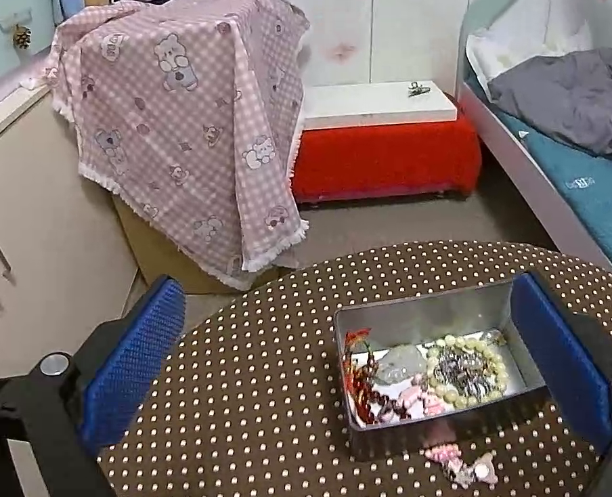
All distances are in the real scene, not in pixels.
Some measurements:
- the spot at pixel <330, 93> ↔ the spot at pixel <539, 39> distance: 94 cm
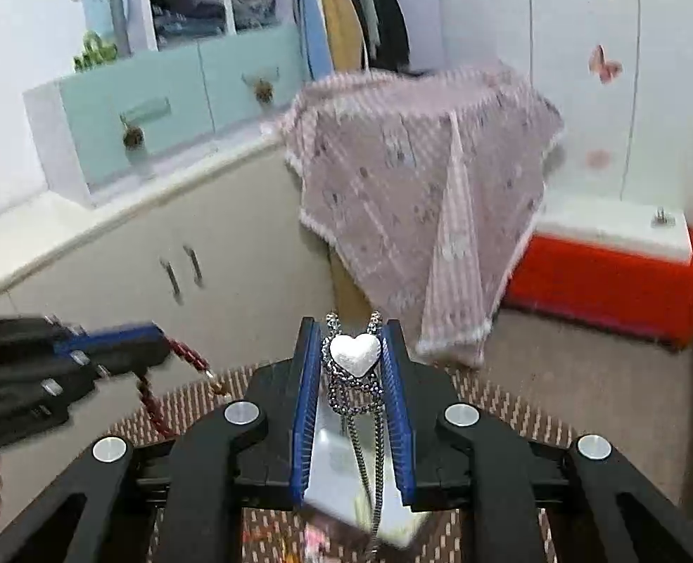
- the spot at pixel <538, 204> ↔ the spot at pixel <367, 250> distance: 60 cm
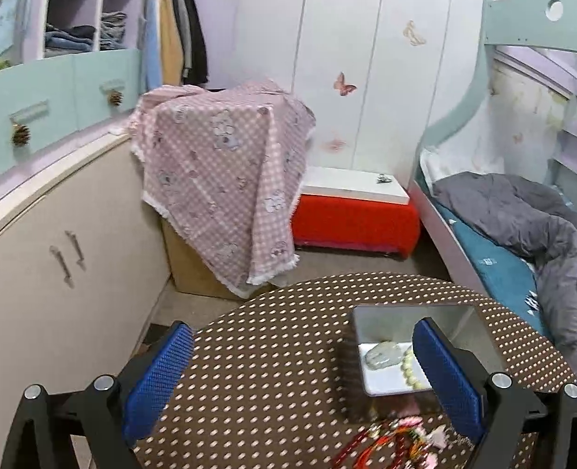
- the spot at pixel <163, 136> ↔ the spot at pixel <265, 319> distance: 79 cm
